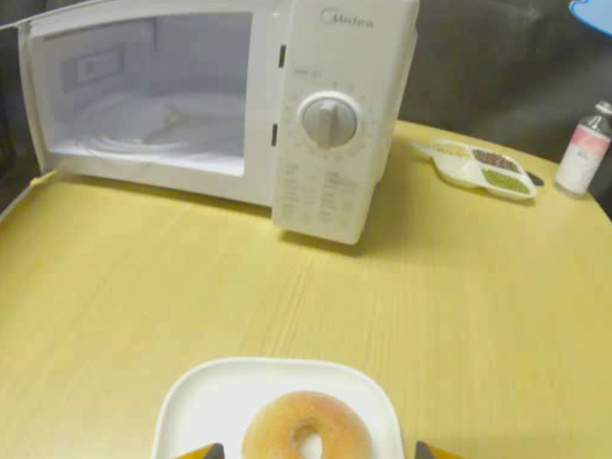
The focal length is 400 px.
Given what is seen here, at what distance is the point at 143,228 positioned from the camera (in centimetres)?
35.6

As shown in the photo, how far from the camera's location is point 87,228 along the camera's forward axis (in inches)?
13.80

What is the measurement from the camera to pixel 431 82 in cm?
65.5

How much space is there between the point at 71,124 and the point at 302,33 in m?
0.326

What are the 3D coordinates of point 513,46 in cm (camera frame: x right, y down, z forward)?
(36.5, -40.2, 56.7)

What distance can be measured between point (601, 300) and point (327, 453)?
14.12 inches

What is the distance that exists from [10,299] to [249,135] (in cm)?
26.8

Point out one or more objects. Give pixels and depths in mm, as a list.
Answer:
- white square plate [228, 398]: 215 mm
- little dish [481, 168]: 531 mm
- round wooden table [517, 331]: 284 mm
- white microwave [336, 121]: 269 mm
- sugared doughnut [307, 449]: 183 mm
- small bottle [584, 148]: 495 mm

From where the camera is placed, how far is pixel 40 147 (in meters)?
0.391

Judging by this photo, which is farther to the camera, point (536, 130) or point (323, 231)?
point (536, 130)

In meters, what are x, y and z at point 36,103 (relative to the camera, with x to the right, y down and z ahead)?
(-0.313, -0.184, 0.353)

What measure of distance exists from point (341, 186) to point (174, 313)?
17.0 cm

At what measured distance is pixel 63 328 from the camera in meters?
0.247

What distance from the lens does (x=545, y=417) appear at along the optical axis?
0.212 meters

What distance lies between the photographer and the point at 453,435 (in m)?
0.202

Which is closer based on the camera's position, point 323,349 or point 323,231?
point 323,349

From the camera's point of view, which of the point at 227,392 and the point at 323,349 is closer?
the point at 227,392

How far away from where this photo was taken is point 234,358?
0.773ft
